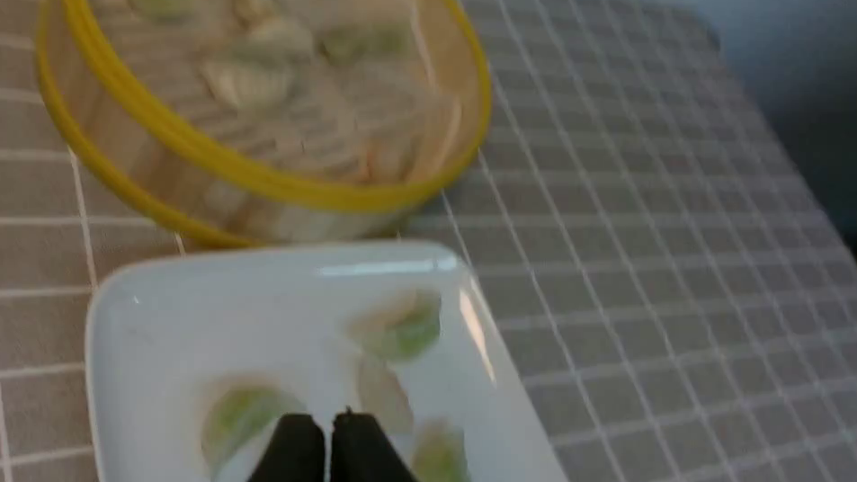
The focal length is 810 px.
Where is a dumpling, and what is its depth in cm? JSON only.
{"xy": [251, 405], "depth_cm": 38.1}
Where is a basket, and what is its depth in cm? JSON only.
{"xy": [175, 166], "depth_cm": 38.5}
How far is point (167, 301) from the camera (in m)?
0.386
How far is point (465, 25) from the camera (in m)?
0.523
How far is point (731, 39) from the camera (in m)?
0.919
